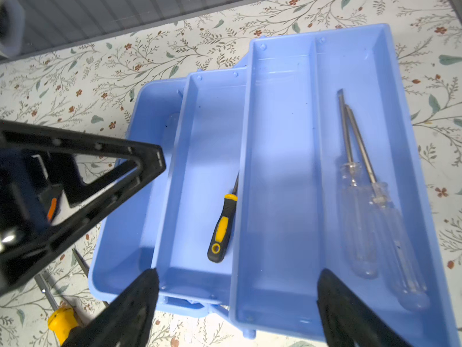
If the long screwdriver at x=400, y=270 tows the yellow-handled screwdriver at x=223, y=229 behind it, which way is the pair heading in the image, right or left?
right
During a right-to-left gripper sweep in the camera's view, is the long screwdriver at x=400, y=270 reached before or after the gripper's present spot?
before
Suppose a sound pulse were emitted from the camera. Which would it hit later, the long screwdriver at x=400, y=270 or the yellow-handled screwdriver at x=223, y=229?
the yellow-handled screwdriver
